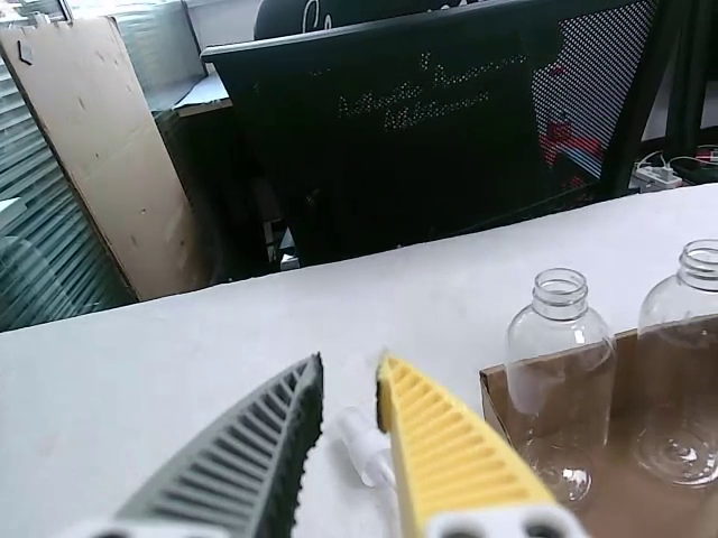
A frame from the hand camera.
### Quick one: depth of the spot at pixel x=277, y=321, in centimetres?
roughly 40.7 centimetres

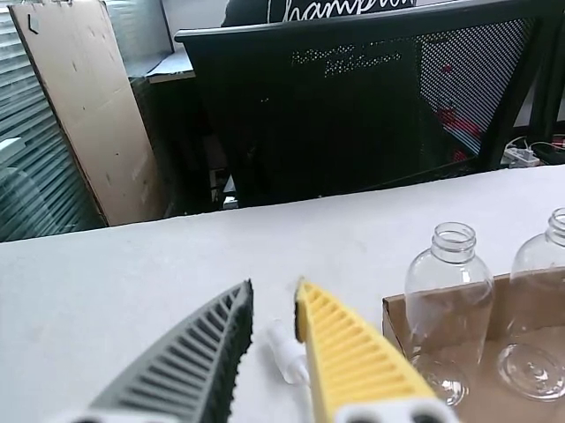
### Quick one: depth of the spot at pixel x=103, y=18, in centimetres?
roughly 123.7 centimetres

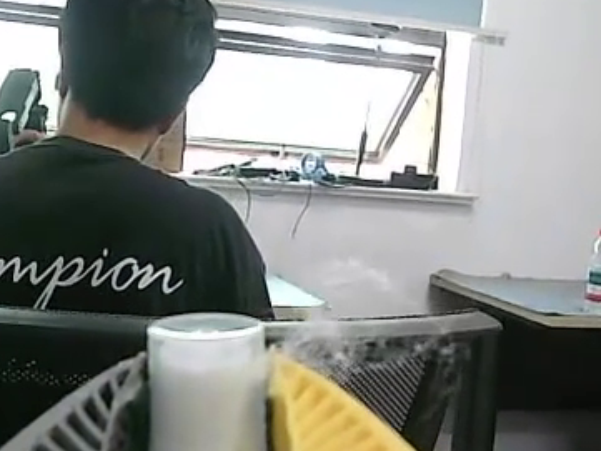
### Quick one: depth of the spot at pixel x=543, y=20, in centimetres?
roughly 228.5 centimetres

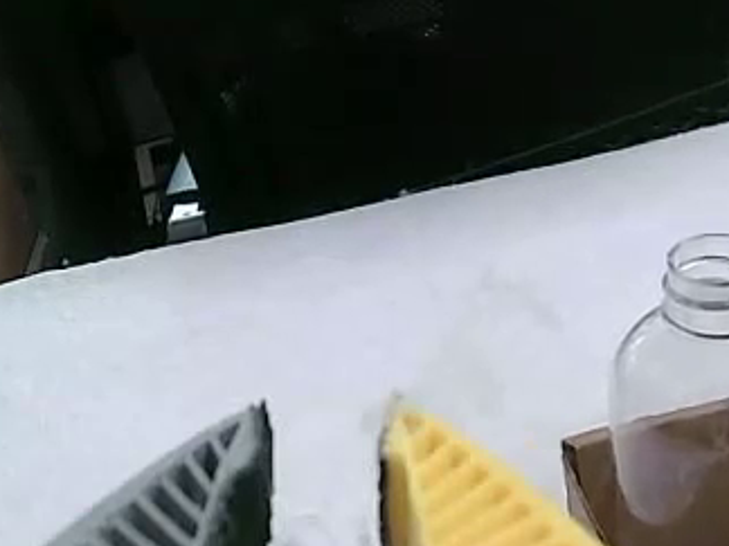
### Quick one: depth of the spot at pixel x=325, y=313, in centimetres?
roughly 40.4 centimetres

